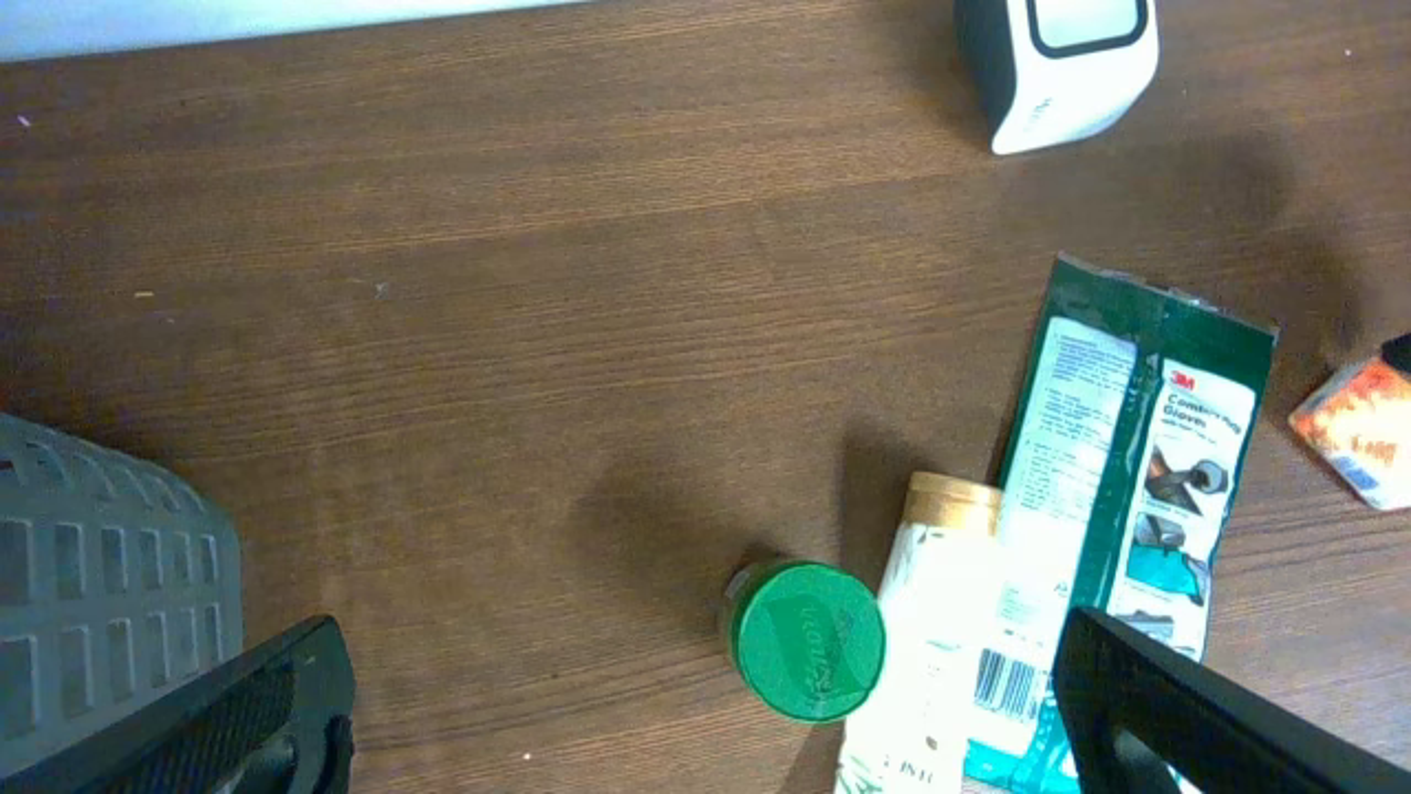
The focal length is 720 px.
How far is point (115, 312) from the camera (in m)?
0.389
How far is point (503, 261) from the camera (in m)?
0.413
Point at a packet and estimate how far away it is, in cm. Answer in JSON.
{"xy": [1149, 365], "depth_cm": 42.1}
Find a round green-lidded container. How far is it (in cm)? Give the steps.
Pixel: (801, 618)
Endpoints: (782, 713), (819, 566)
Span in the image = √((819 - 782)² + (713 - 566)²) = 152 px
Physical span ≈ 6.4 cm
Depth = focal length · physical span / span in the image = 720 · 6.4 / 152 = 30.3 cm
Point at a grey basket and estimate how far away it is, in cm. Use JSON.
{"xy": [120, 548], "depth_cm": 25.8}
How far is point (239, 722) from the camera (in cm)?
7.2
